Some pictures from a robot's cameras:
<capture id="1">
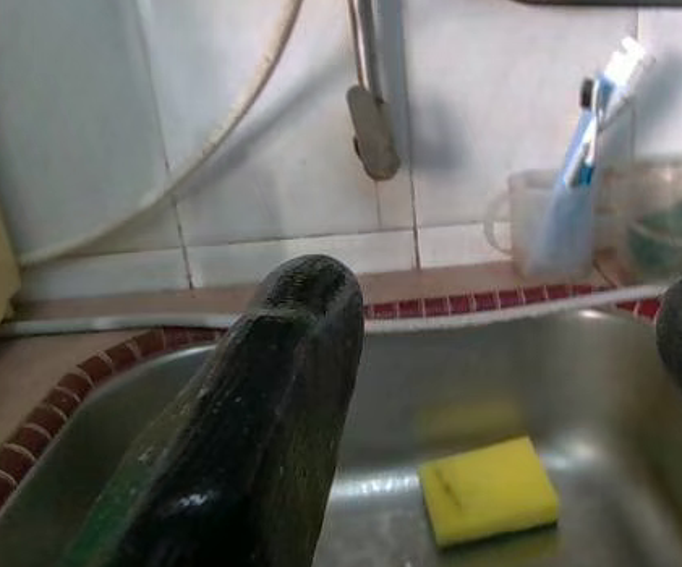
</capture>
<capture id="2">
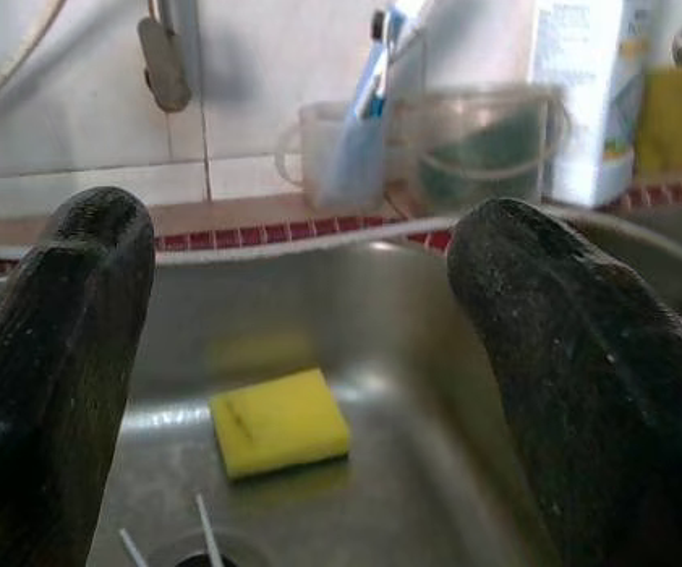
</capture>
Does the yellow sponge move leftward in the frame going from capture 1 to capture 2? yes
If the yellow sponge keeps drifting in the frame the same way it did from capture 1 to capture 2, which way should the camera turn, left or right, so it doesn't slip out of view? left
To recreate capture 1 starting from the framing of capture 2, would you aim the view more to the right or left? left
